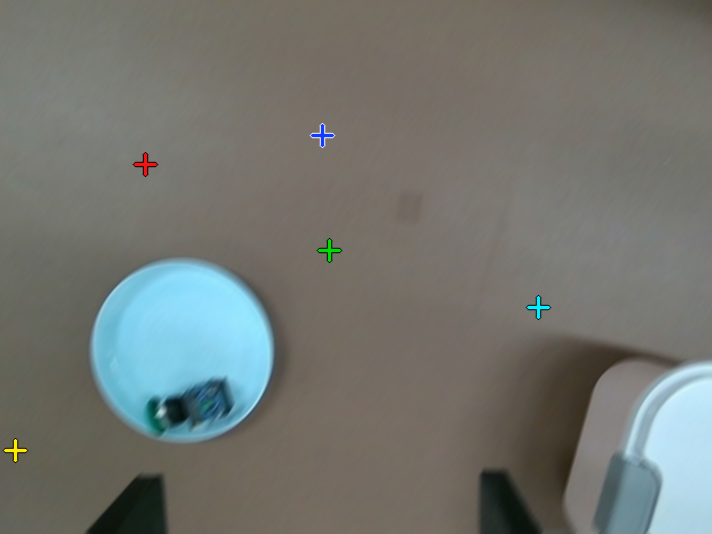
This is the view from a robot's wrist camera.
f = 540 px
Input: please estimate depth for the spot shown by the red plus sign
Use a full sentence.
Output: The camera is separated from the spot shown by the red plus sign by 55.0 cm.
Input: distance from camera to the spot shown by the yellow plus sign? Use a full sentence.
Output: The estimated depth of the spot shown by the yellow plus sign from the camera is 56.9 cm.
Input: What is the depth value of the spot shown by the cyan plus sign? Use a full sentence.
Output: The distance between the lens and the spot shown by the cyan plus sign is 54.2 cm.
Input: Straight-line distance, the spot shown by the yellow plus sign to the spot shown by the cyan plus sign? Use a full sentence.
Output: Taking depth into account, the spot shown by the yellow plus sign and the spot shown by the cyan plus sign are 57.6 cm apart.
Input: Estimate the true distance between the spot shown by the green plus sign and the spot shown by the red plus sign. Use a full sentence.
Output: distance from the spot shown by the green plus sign to the spot shown by the red plus sign is roughly 20.7 cm
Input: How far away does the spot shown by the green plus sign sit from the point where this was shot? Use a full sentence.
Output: Along the camera's viewing axis, the spot shown by the green plus sign is 54.7 cm out.
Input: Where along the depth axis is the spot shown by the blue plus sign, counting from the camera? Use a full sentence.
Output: The spot shown by the blue plus sign appears at a camera distance of 54.2 cm.
